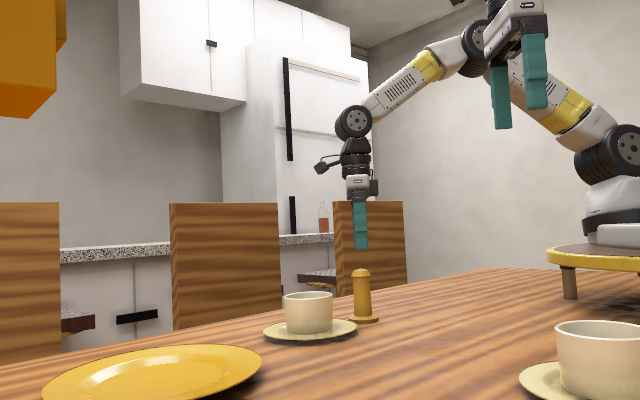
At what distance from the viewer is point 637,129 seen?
99.6cm

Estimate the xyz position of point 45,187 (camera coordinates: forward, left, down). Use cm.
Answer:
(309.1, 185.8, -8.5)

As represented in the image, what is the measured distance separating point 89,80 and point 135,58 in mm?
581

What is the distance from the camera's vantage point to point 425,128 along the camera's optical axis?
492.3 cm

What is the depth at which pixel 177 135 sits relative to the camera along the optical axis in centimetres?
377.0

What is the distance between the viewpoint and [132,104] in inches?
139.25

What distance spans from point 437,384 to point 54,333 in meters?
1.144

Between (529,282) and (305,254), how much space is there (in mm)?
1575

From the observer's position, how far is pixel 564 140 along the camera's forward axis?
1052mm

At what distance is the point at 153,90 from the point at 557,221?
3.412m

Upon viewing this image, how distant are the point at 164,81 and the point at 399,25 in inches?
114.17

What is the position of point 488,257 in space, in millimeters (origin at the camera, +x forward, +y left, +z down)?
(4394, -1621, 553)

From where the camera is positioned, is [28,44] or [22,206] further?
[22,206]

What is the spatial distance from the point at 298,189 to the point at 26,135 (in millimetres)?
1853

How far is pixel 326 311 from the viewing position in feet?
2.630

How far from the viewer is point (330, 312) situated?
811mm

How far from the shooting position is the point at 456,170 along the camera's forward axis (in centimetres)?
464.8

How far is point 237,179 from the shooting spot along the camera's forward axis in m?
3.561

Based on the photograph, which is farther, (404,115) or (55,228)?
(404,115)

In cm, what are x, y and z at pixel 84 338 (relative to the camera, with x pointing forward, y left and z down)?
(188.5, 97.2, 57.2)

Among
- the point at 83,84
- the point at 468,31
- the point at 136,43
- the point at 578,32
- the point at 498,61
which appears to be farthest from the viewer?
the point at 578,32

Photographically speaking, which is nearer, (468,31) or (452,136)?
(468,31)

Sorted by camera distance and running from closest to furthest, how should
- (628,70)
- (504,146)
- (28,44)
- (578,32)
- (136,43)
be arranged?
(28,44), (136,43), (628,70), (578,32), (504,146)
